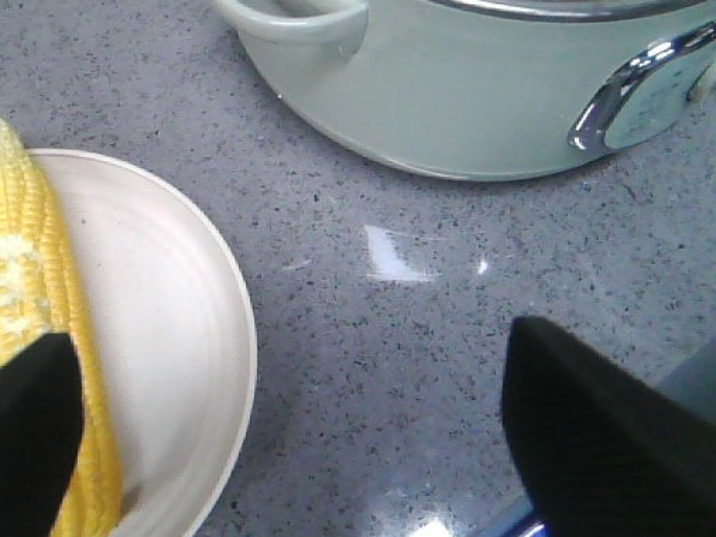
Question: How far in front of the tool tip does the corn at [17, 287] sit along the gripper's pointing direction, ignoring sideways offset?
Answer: I'd say 14.2 cm.

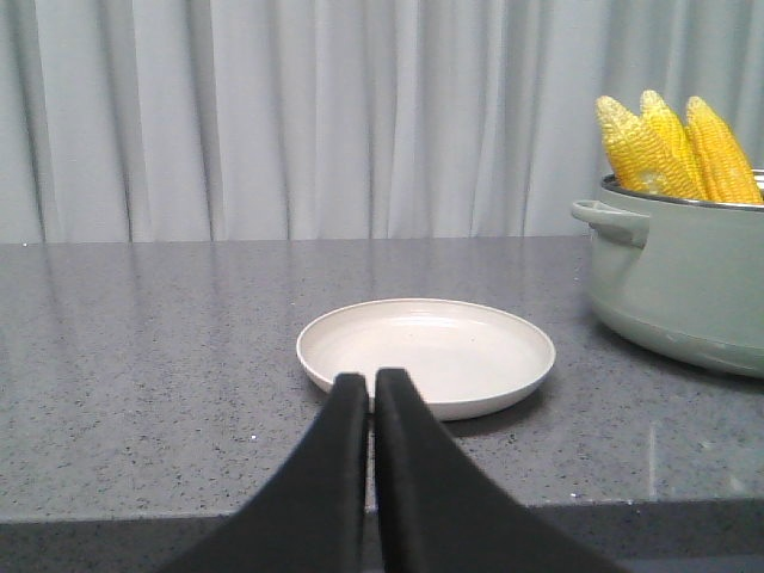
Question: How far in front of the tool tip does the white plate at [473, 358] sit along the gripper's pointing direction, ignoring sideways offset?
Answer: I'd say 31.1 cm.

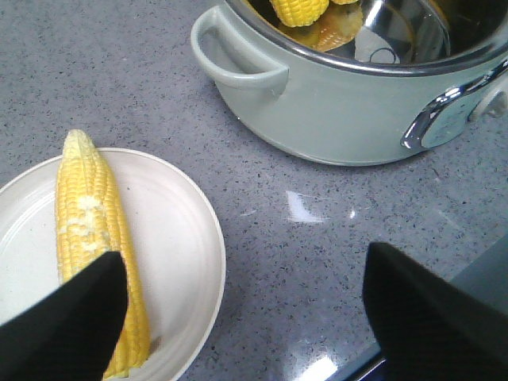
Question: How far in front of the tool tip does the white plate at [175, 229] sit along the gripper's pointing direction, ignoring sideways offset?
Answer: I'd say 18.0 cm.

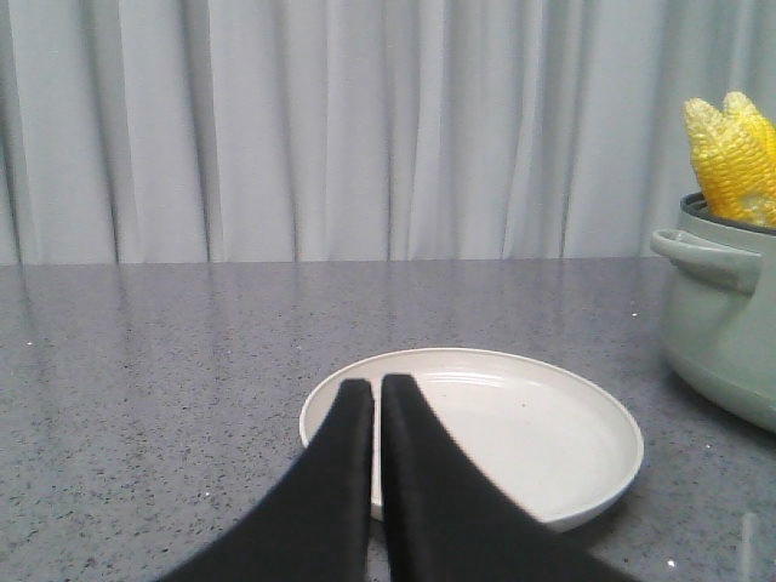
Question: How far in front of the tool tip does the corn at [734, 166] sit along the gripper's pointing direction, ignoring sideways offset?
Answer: I'd say 27.4 cm.

